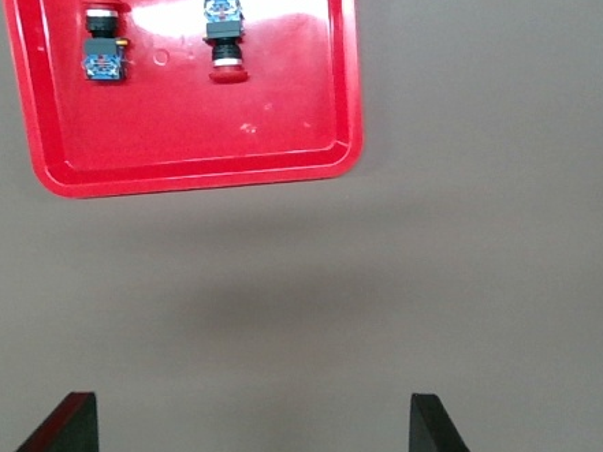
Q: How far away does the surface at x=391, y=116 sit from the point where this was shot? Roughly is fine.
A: Around 550 mm.
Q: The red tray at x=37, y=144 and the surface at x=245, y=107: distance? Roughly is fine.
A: Around 209 mm.
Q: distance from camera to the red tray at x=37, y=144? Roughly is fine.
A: Around 511 mm.
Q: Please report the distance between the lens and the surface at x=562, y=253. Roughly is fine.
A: Around 596 mm.
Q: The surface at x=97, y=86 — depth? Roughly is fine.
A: Around 527 mm.
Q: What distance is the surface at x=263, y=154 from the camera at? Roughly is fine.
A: Around 552 mm.
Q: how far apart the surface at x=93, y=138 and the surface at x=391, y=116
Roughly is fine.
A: Around 310 mm.
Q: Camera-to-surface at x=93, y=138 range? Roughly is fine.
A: Around 540 mm.
